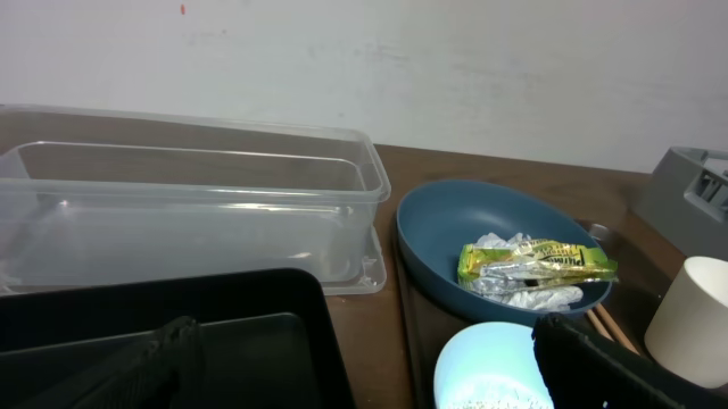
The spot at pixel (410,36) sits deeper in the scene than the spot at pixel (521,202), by 11 centimetres.
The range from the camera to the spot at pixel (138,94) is 55 centimetres.
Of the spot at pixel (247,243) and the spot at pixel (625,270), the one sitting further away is the spot at pixel (625,270).
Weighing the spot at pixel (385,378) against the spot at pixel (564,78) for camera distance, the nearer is the spot at pixel (385,378).
